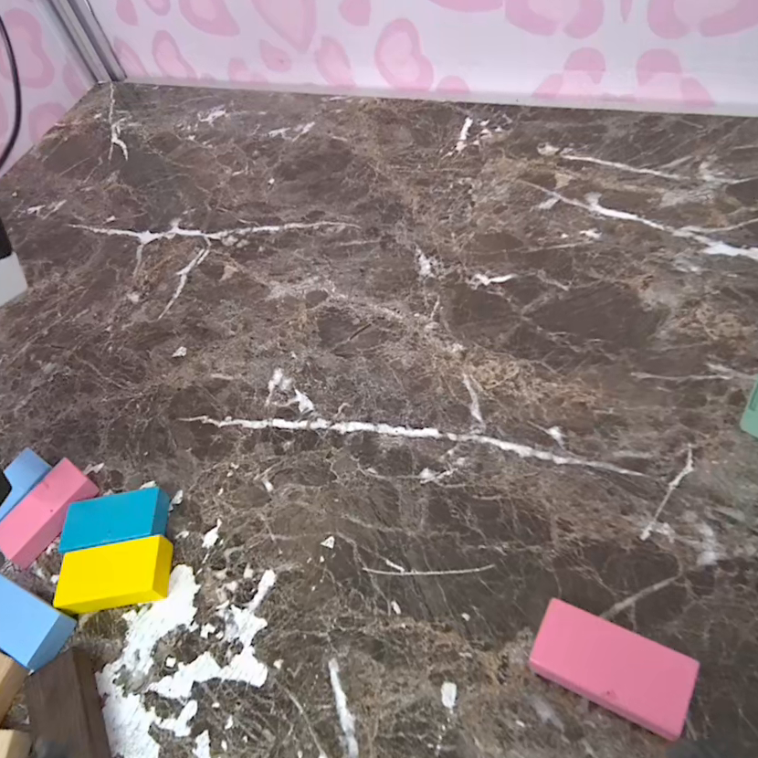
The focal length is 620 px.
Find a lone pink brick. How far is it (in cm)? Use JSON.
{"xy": [615, 666], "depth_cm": 25.0}
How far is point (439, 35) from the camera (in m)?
0.52
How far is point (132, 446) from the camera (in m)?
0.40
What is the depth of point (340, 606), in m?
0.31
